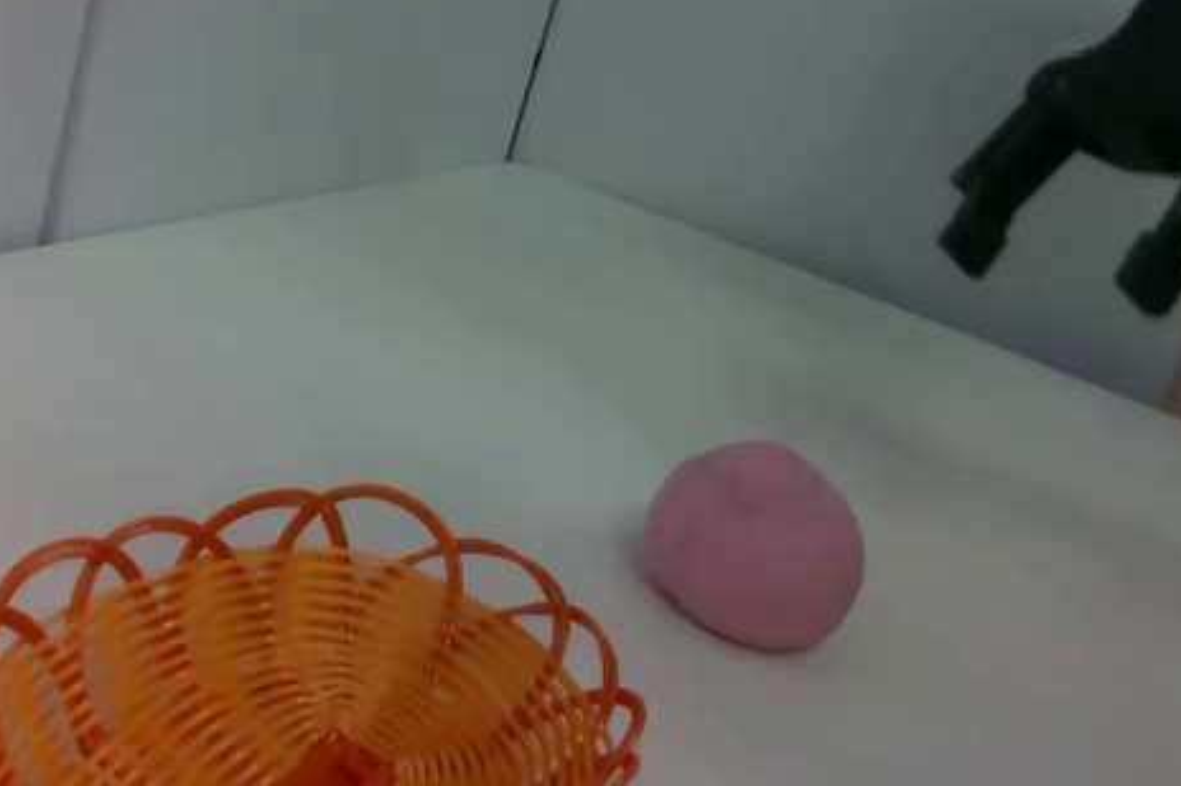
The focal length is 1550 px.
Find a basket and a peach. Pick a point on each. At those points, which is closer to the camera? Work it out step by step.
Basket: at (265, 680), depth ≈ 35.6 cm
Peach: at (757, 543), depth ≈ 44.5 cm
Compare the depths: 35.6 < 44.5
Closer: basket
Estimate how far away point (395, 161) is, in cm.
84.1
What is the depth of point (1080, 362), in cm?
83.9
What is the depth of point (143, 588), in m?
0.343
